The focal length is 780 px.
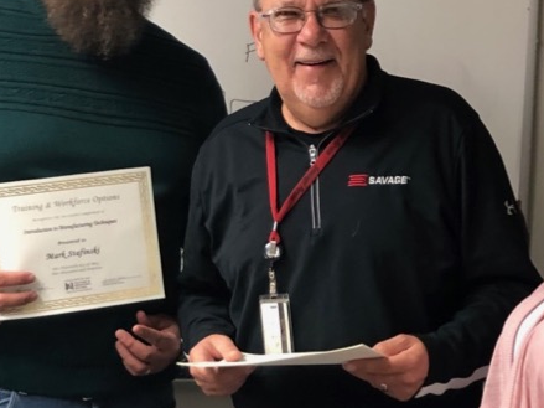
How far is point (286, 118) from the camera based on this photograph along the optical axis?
1.57m

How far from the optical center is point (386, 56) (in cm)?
204

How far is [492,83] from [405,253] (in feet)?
2.58

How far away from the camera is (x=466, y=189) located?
1.46 metres

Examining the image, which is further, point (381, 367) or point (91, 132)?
point (91, 132)

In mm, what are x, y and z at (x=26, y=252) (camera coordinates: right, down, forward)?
(-482, 94, 1600)

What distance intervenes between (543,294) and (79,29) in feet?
3.53

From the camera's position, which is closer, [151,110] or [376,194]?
[376,194]

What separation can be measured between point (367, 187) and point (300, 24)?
0.34 meters

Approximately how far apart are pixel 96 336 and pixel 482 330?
0.81 metres

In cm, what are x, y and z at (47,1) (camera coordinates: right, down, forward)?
(-48, -44, 172)

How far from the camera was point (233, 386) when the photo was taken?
4.92 feet

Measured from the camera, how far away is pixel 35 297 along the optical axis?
1606mm

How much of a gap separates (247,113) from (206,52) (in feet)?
1.67

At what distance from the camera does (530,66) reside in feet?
6.53

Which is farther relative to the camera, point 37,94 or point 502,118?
point 502,118

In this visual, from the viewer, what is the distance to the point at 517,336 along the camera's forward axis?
1327 millimetres

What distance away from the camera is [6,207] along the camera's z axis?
5.20 ft

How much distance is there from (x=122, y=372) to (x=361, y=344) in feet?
2.02

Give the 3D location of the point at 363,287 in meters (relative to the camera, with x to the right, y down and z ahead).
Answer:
(0.17, 0.15, 1.43)

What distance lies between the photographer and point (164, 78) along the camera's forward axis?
1.79 metres

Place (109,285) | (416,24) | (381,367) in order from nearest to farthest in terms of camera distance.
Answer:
(381,367) → (109,285) → (416,24)

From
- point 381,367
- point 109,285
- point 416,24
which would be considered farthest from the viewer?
point 416,24
